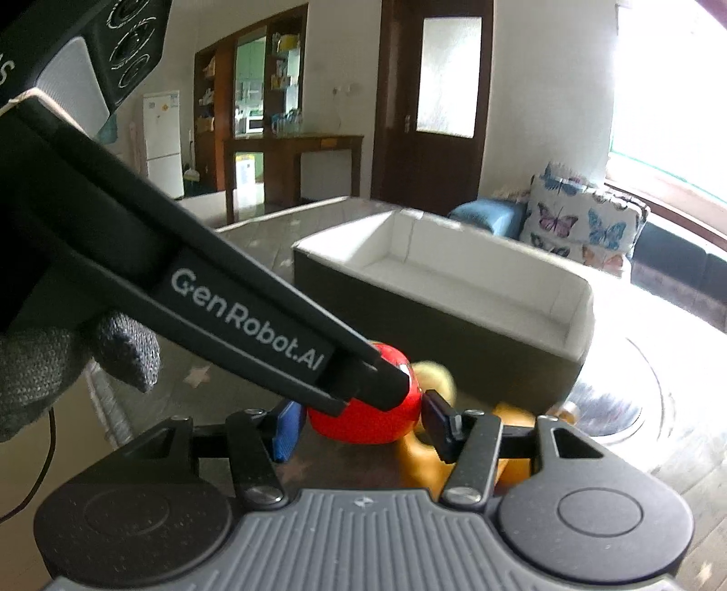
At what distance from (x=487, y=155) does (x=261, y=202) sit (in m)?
2.46

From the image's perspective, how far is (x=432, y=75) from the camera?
210.0 cm

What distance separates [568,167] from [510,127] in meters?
0.43

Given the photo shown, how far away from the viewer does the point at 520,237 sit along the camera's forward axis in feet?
5.02

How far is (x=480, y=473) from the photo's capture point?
65mm

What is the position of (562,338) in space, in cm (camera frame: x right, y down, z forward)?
(21.5, 2.3, 32.2)

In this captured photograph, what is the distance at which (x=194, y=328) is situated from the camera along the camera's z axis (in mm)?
60

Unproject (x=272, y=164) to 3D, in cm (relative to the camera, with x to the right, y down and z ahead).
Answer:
(-87.1, -143.7, 288.1)

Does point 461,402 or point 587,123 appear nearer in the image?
point 461,402

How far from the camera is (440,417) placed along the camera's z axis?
10.6 cm

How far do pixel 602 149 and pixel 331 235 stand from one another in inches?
76.61

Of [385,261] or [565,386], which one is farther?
[385,261]

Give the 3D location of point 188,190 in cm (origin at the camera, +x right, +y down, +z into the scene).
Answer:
(-227.9, -163.1, 374.0)

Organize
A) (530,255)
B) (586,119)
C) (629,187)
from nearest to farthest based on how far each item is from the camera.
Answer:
1. (530,255)
2. (586,119)
3. (629,187)

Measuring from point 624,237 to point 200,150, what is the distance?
4.71 m

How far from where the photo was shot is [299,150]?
208.4cm

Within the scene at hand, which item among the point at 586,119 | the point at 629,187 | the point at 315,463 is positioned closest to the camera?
the point at 315,463

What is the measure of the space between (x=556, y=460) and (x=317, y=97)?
121.29 inches

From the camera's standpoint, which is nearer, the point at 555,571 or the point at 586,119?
the point at 555,571

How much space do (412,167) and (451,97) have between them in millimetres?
663

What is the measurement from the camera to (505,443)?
8.8 cm

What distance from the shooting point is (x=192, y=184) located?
12.548 feet

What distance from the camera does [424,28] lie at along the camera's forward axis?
1894 millimetres
